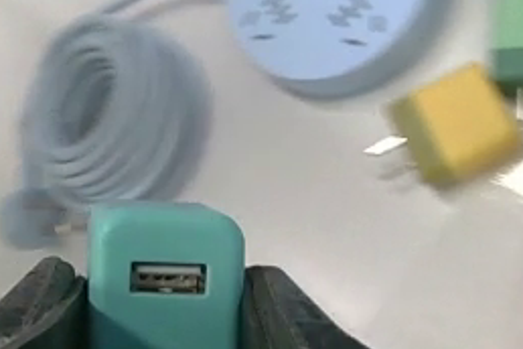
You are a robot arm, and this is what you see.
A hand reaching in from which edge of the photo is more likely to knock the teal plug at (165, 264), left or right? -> left
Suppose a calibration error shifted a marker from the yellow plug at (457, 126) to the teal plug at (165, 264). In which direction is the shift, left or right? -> left
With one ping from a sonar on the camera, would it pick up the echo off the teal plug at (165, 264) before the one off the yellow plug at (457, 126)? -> yes
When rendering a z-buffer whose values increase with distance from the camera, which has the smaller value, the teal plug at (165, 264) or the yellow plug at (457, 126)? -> the teal plug
